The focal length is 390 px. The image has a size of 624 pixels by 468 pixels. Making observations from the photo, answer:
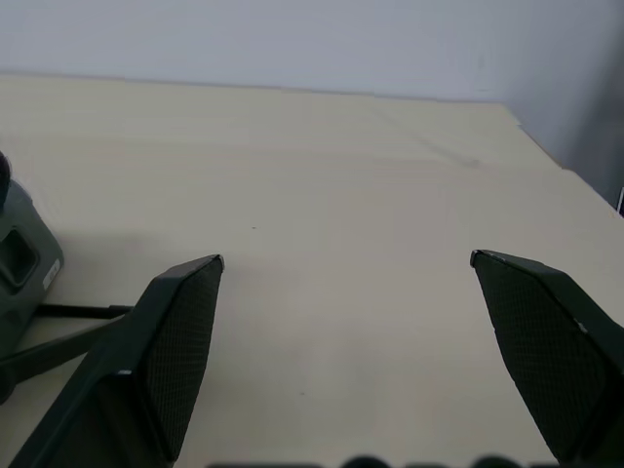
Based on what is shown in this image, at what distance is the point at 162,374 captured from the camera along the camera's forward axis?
0.065 meters

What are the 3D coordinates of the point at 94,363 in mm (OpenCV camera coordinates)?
(-33, 20, 59)

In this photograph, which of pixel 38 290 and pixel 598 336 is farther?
pixel 38 290

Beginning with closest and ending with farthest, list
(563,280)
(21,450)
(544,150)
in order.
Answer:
(21,450) < (563,280) < (544,150)

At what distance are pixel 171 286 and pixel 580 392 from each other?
7.6 cm

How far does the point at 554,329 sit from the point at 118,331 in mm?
78

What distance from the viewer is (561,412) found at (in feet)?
0.228

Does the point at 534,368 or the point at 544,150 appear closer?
the point at 534,368

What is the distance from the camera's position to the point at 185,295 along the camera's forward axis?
0.251ft

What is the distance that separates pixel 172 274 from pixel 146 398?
28mm

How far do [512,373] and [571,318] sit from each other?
2.4cm

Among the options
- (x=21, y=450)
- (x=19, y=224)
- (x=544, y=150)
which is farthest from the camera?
(x=544, y=150)

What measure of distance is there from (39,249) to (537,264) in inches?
9.73

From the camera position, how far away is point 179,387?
0.073 metres

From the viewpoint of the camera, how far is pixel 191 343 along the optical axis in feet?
0.258

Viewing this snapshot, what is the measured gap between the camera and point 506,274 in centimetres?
8.8

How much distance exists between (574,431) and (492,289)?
0.115ft

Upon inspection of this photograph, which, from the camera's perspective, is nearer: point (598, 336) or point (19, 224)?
point (598, 336)

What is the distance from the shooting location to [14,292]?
0.658 feet

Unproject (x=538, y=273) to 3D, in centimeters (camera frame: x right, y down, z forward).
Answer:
(4.7, 0.8, 7.8)

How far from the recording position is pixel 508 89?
557 mm

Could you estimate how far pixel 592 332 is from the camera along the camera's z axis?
64mm

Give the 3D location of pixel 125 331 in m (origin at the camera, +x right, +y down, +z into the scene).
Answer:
(-0.031, 0.017, 0.064)
